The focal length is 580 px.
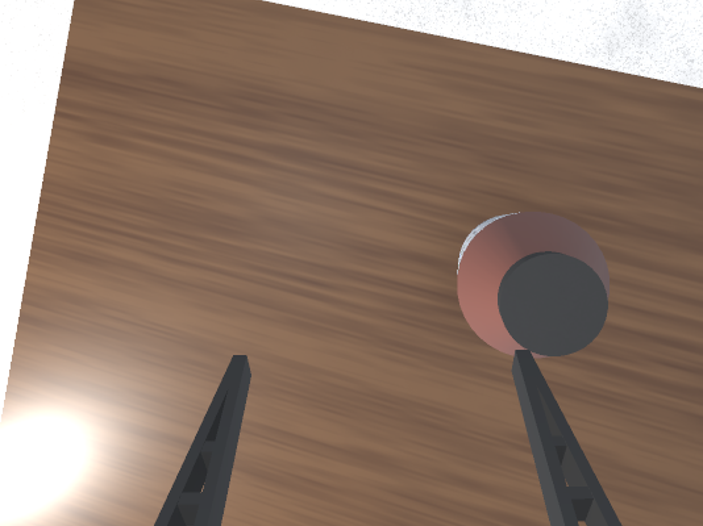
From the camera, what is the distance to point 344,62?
1.123ft

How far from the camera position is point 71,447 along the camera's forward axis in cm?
39.6

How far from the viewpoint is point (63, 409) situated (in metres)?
0.395

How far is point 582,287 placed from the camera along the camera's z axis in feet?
0.537

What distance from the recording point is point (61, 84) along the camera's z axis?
378 mm

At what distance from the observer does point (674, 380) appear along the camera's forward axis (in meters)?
0.320

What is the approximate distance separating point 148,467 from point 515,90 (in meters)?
0.331

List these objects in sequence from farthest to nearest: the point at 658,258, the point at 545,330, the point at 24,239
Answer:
the point at 24,239 > the point at 658,258 > the point at 545,330

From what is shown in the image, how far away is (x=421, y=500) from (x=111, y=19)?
35.6 cm

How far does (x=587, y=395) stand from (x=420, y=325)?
0.104 meters

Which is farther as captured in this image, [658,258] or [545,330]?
[658,258]

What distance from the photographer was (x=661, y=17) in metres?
0.309

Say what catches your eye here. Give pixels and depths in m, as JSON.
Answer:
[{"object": "bottle", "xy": [536, 288], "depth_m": 0.166}]

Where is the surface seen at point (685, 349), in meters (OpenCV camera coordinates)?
(0.186, 0.048, 0.318)

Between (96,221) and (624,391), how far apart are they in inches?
13.40

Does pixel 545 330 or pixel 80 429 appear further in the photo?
pixel 80 429

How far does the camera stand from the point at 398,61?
336 millimetres

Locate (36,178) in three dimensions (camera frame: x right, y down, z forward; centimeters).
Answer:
(-20.7, -5.6, 38.6)
